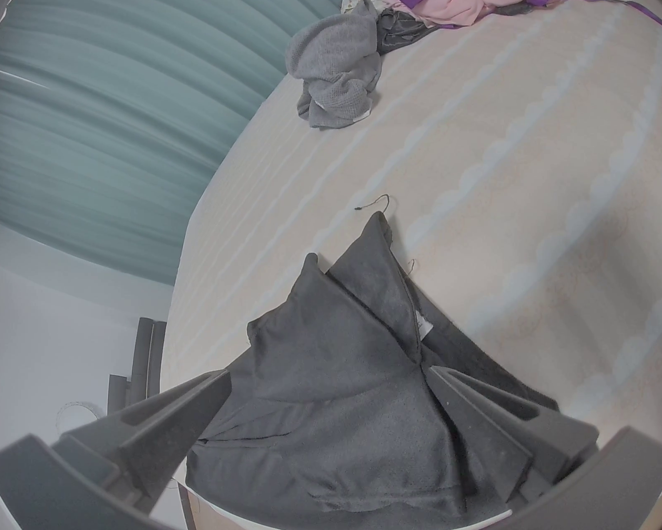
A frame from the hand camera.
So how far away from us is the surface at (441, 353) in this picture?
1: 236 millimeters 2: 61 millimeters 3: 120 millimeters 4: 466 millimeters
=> 3
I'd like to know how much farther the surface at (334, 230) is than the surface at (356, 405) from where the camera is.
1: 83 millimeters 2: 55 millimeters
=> 1
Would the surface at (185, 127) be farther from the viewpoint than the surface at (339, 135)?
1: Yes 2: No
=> 1
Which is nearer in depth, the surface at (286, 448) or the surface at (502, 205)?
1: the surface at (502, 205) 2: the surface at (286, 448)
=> 1
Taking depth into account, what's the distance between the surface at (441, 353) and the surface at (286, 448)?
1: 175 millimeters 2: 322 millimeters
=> 1
